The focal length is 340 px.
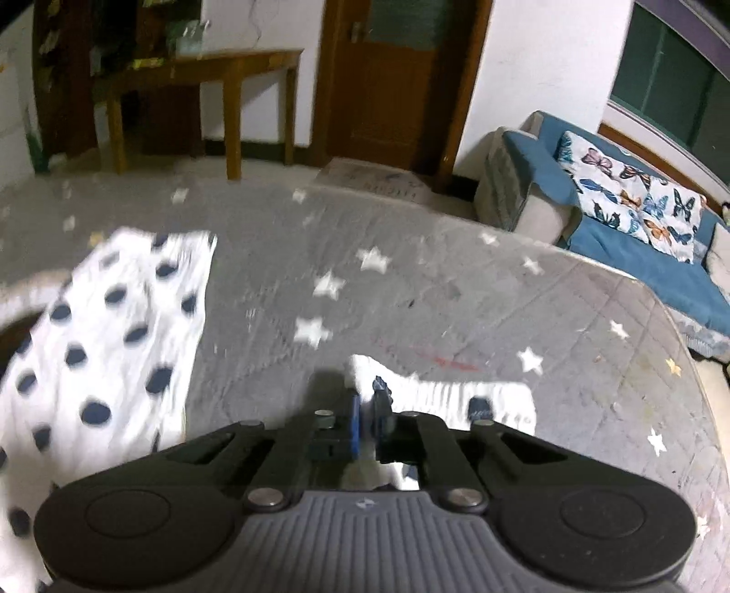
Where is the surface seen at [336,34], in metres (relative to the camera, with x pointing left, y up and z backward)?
(0.165, 1.591, -1.412)

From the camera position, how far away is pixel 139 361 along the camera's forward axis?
17.4 cm

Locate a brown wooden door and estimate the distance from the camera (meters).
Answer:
(388, 77), 1.717 meters

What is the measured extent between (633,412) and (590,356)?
2.41 inches

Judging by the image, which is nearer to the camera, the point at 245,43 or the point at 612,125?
the point at 245,43

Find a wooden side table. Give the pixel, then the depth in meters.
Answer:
(232, 106), 1.086 meters

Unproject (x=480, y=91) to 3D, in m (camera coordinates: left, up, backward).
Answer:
(-0.636, 1.247, -1.490)

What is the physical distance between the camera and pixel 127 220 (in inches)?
10.87

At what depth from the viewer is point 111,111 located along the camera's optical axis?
106.5 cm

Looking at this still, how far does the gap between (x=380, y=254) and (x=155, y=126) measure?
265.4 cm

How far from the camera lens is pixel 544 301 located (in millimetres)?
267

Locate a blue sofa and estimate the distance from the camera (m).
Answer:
(639,246), 1.239 m

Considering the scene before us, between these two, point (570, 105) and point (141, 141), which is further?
point (141, 141)

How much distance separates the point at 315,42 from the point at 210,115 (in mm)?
876

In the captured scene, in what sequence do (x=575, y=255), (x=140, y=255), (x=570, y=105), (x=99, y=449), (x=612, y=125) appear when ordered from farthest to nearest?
(x=612, y=125) → (x=570, y=105) → (x=575, y=255) → (x=140, y=255) → (x=99, y=449)

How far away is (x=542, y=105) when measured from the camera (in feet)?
4.720

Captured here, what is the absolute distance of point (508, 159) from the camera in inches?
51.14

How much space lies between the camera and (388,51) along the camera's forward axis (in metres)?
1.601

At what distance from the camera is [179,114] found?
1819mm

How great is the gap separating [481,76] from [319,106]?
970mm
